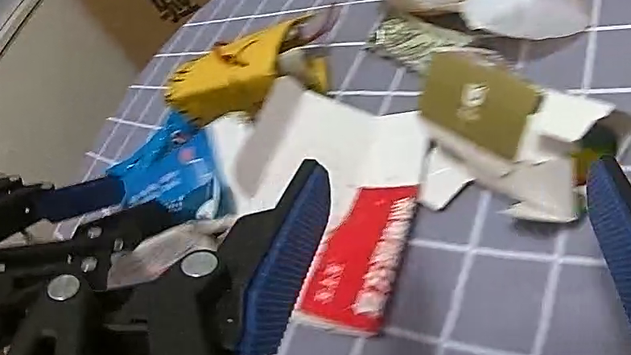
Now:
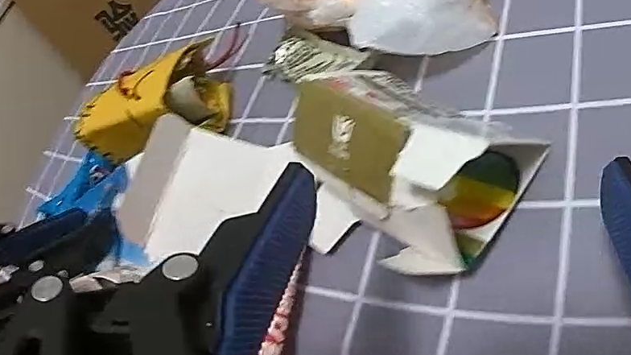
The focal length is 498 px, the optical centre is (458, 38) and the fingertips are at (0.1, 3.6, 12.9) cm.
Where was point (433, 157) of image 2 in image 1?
[566, 118]
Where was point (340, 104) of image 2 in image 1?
[472, 73]
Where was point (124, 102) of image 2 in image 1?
[225, 68]
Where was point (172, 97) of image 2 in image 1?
[282, 65]
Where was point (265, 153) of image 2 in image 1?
[373, 121]
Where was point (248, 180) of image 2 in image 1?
[358, 144]
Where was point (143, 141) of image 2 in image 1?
[255, 102]
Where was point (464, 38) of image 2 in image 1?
[563, 26]
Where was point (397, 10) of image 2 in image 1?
out of view
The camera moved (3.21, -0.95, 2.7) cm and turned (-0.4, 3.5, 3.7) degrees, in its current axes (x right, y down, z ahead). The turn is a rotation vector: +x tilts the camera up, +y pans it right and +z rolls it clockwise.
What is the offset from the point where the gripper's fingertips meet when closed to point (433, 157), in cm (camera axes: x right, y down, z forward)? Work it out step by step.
Same point in image 1: (566, 118)
Lens distortion: small
Corrected for the turn = (566, 118) rotated by (0.4, -3.5, -3.7) degrees = (539, 107)
Shift in x = 539 - 433 = 106 px
Pixels from centre = 539 - 458 = 81 px
Depth = (focal length * move right - pixels from centre * move ahead) / shift = (498 * 3.21 - 81 * 2.7) / 106 = (1598.58 - 218.7) / 106 = 1379.88 / 106 = 13.0 cm
Right of the camera = (x - centre x) * depth / focal length = (433 - 458) * 13.0 / 498 = -0.7 cm
Down from the camera = (y - centre y) * depth / focal length = (157 - 38) * 13.0 / 498 = 3.1 cm
Offset = (right, down, depth) - fingertips = (-0.7, 3.1, 13.0) - (0.1, 3.6, 12.9) = (-0.8, -0.5, 0.1) cm
Between the fingers? yes
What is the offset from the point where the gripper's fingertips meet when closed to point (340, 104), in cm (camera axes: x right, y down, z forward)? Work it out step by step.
Same point in image 1: (472, 73)
Lens distortion: small
Corrected for the turn = (472, 73) rotated by (0.4, -3.5, -3.7) degrees = (444, 70)
Shift in x = 444 - 340 = 104 px
Pixels from centre = 444 - 458 = -14 px
Depth = (focal length * move right - pixels from centre * move ahead) / shift = (498 * 3.21 - (-14) * 2.7) / 104 = (1598.58 - (-37.8)) / 104 = 1636.38 / 104 = 15.7 cm
Right of the camera ~ -3.9 cm
Down from the camera ~ 2.1 cm
Offset = (right, down, depth) - fingertips = (-3.9, 2.1, 15.7) - (0.1, 3.6, 12.9) = (-4.0, -1.5, 2.8) cm
Between the fingers? no
